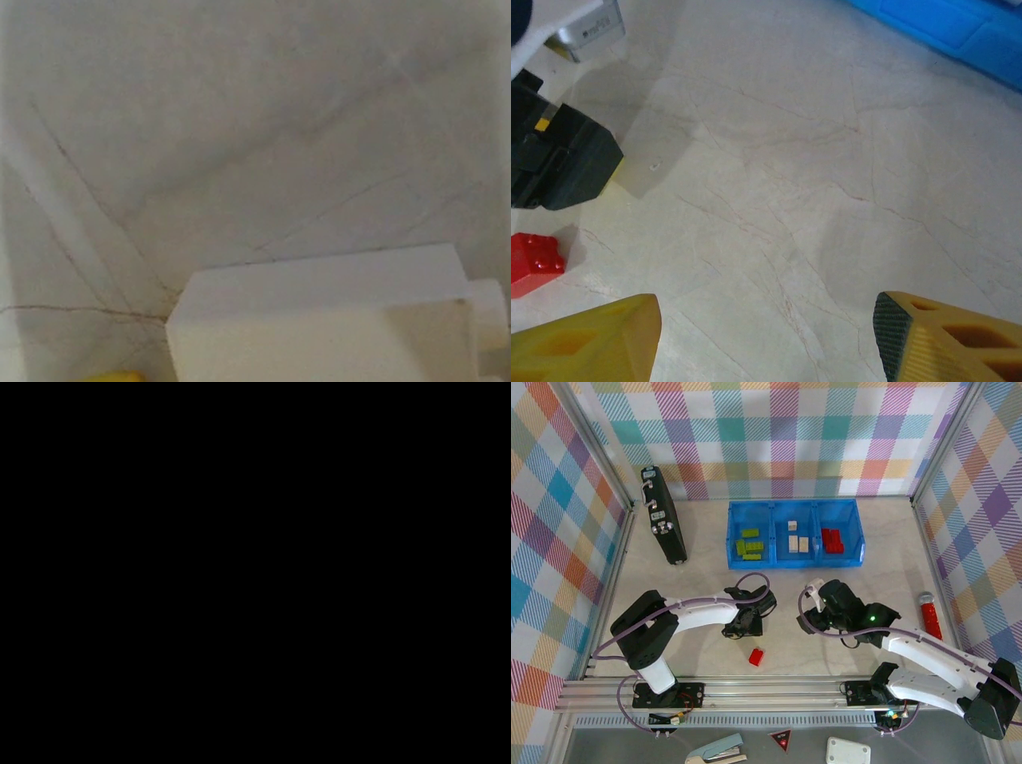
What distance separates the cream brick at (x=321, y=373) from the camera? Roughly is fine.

74 mm

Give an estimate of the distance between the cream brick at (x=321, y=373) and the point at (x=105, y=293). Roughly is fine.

37 mm

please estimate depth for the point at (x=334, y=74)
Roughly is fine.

77 mm

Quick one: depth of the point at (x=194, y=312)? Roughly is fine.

77 mm

